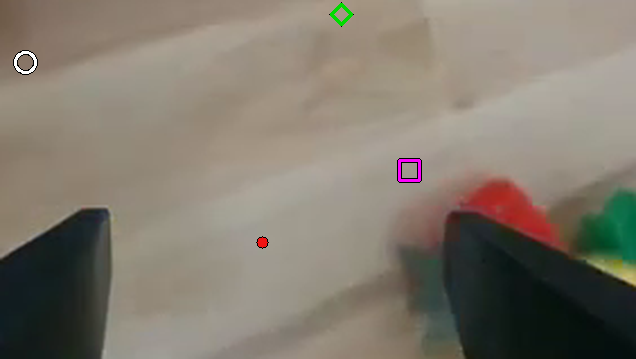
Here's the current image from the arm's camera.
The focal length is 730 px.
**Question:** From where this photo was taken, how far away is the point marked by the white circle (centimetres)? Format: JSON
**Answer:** {"estimate_cm": 16.8}

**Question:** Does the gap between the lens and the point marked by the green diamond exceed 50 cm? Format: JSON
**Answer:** {"estimate": false}

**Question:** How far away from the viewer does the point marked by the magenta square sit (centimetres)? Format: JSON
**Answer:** {"estimate_cm": 21.7}

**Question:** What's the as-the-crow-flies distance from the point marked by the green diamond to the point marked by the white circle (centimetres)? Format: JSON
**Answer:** {"estimate_cm": 8.8}

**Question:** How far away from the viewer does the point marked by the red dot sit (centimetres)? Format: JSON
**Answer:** {"estimate_cm": 19.6}

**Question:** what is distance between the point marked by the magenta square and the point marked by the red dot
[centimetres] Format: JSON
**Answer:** {"estimate_cm": 4.9}

